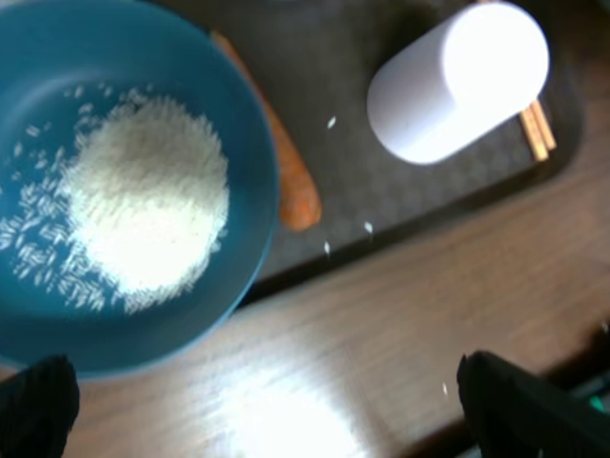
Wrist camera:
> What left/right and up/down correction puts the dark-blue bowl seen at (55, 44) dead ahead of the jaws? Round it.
left: 0.12 meters / up: 0.06 meters
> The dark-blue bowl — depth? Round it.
0.24 meters
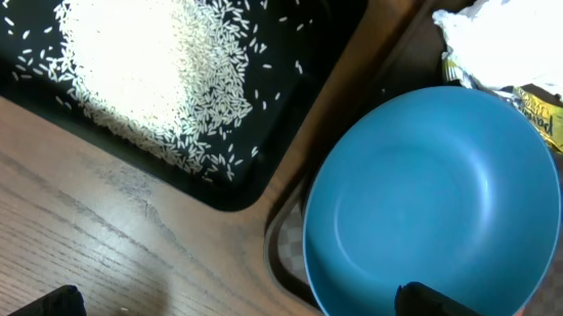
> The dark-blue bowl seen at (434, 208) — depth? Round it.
0.28 meters
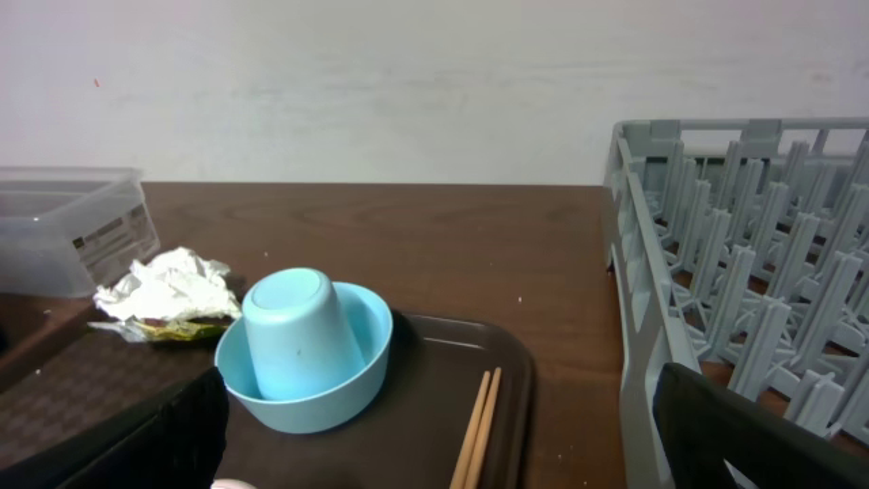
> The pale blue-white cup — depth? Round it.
0.27 meters
